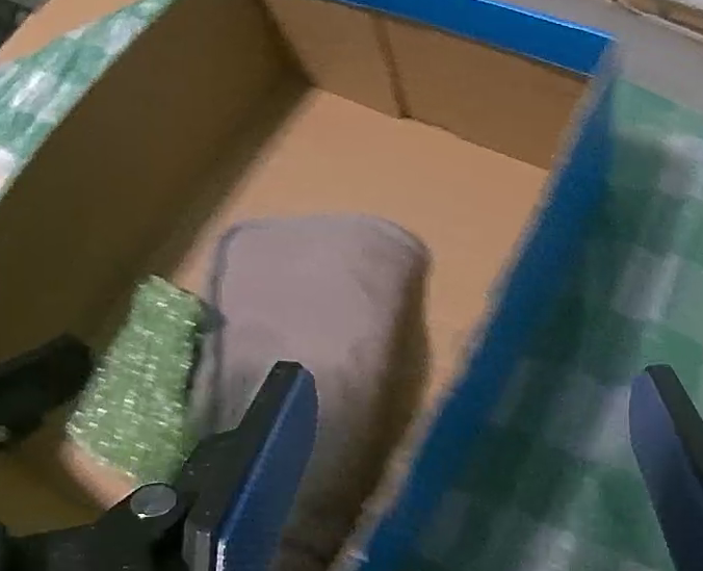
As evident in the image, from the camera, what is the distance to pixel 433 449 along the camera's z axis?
0.20 meters

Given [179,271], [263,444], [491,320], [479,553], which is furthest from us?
[179,271]

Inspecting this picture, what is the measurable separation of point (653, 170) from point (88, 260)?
12.19 inches

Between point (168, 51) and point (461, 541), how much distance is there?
284 mm

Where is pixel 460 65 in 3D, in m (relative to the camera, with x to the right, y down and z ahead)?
(0.051, -0.107, 0.295)

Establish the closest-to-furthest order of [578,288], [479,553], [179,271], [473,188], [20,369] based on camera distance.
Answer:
[20,369]
[479,553]
[578,288]
[473,188]
[179,271]

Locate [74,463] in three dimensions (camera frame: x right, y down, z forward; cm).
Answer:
(-15.9, 10.2, 33.1)

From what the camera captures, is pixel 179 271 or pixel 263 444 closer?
pixel 263 444

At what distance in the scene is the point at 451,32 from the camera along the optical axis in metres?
0.28

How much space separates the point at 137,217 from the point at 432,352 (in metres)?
0.18

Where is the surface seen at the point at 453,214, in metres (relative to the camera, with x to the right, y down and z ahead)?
(0.054, -0.038, 0.337)

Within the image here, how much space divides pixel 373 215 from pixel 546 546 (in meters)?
0.19

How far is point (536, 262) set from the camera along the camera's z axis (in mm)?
223

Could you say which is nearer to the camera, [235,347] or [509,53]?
[509,53]

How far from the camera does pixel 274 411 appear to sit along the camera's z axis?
0.11m

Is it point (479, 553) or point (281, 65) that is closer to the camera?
point (479, 553)

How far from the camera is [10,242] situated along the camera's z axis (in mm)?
290

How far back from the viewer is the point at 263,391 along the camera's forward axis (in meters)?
0.11

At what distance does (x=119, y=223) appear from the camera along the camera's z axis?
0.35 metres

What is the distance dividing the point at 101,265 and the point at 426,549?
229 millimetres

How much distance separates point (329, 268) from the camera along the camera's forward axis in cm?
31.3

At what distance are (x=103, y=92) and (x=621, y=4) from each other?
2.631 feet

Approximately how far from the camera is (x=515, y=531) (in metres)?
0.26
